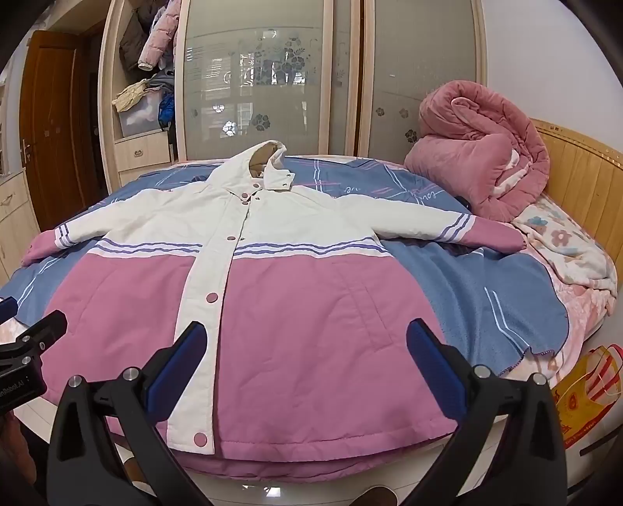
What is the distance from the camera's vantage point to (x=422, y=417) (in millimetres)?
161

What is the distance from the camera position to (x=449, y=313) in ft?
0.90

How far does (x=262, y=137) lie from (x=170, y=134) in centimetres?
55.7

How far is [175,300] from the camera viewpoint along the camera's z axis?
10.15 inches

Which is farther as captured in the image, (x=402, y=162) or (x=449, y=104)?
(x=402, y=162)

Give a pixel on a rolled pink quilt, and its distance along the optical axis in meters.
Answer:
(479,164), 0.609 meters

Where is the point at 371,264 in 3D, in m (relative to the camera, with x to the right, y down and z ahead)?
(0.088, 0.015, 0.330)

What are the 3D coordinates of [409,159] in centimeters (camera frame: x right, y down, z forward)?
(48.1, -45.2, 101.4)

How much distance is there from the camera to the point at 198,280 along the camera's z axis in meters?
0.29

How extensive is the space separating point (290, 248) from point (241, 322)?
0.15 m

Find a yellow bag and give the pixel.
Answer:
(584, 393)

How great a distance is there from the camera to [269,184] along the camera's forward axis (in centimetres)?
59.1

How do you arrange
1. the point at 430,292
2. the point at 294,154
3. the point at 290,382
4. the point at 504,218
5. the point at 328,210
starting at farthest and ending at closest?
the point at 294,154, the point at 504,218, the point at 328,210, the point at 430,292, the point at 290,382

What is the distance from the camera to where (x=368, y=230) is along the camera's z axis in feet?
1.33

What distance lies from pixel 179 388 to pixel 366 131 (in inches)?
52.62

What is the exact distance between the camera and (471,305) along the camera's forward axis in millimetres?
265

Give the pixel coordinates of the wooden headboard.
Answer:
[584,179]

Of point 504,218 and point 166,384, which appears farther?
point 504,218

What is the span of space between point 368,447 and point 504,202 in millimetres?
859

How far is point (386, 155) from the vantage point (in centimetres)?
122.5
